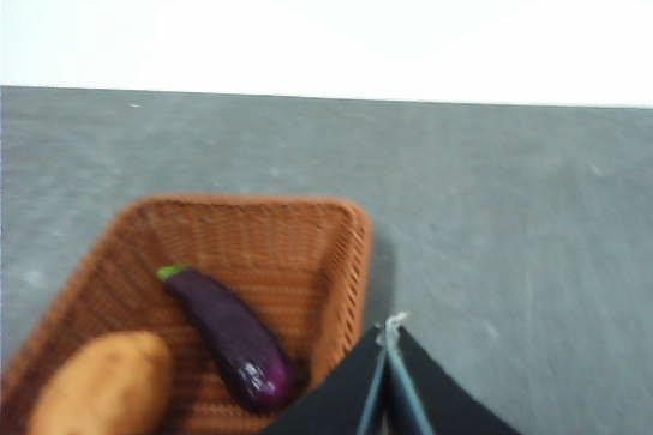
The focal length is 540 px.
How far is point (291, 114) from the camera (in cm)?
68.9
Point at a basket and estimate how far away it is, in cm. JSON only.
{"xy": [239, 203], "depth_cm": 42.9}
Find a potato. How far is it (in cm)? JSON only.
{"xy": [103, 399], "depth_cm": 28.2}
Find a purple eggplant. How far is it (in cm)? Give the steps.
Position in the image: (228, 336)
Edges: (208, 347), (256, 314)
Size in pixels = √((256 − 208)² + (347 − 314)²) = 58 px
Actual size ≈ 3.6 cm
Depth = focal length × actual size ÷ size in pixels = 540 × 3.6 ÷ 58 = 33.5 cm
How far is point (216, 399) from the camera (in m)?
0.349
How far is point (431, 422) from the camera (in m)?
0.084
